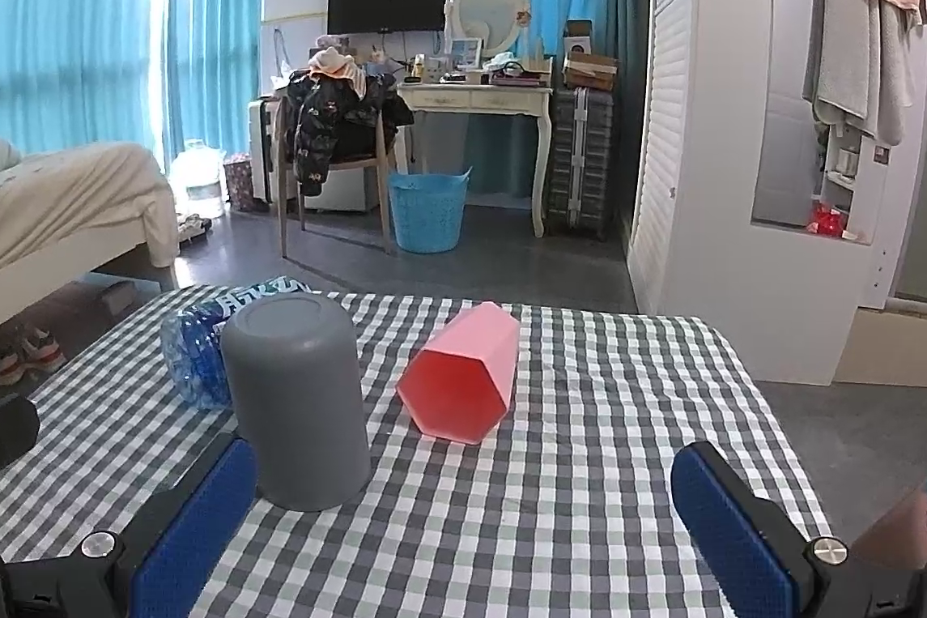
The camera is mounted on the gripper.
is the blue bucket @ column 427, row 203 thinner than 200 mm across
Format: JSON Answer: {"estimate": false}
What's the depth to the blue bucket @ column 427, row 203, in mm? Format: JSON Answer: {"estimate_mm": 2031}
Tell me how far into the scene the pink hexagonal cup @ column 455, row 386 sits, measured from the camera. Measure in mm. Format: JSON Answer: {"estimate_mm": 290}
